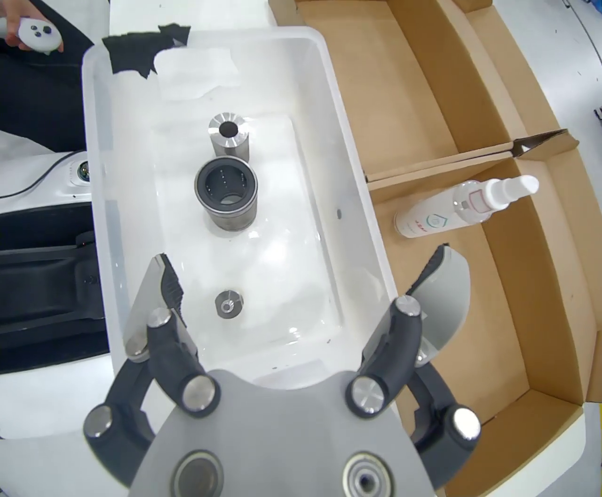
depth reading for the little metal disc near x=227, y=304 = 19.3 cm
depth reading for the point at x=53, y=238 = 50.5 cm
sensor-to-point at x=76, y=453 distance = 37.2 cm
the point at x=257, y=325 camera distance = 23.8 cm
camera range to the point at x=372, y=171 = 28.4 cm
